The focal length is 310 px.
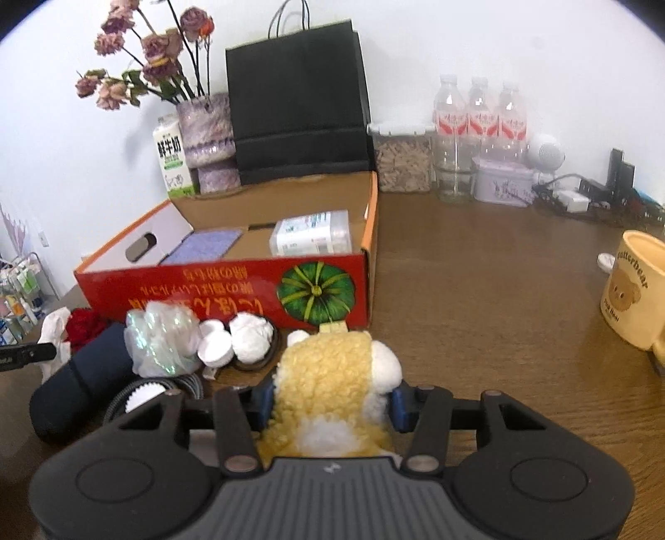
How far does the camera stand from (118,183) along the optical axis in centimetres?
77.3

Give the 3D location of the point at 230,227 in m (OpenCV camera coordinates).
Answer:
(-0.164, -0.114, 0.463)

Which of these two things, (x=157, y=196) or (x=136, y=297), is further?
(x=157, y=196)

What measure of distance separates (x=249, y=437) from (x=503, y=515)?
57 millimetres

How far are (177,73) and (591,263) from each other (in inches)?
29.20

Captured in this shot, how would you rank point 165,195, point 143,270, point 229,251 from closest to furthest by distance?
point 143,270
point 229,251
point 165,195

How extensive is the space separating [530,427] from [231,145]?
0.657 metres

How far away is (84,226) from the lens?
0.916 m

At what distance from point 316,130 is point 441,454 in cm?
54.8

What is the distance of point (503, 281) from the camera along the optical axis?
282mm

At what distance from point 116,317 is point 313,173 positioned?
0.412m

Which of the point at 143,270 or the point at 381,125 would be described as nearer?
the point at 143,270

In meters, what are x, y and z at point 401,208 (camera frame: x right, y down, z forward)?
(0.106, -0.143, 0.463)

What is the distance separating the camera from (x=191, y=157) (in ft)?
1.810

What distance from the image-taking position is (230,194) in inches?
16.93

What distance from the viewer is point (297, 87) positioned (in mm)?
447

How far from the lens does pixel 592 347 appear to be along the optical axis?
0.633 ft

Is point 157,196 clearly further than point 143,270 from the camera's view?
Yes

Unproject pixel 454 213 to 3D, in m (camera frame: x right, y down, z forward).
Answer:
(0.185, -0.132, 0.434)

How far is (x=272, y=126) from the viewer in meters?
0.499

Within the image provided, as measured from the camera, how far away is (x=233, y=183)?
0.611 m

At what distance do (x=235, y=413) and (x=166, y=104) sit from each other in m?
0.855

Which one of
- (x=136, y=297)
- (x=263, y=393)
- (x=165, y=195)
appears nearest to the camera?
(x=263, y=393)
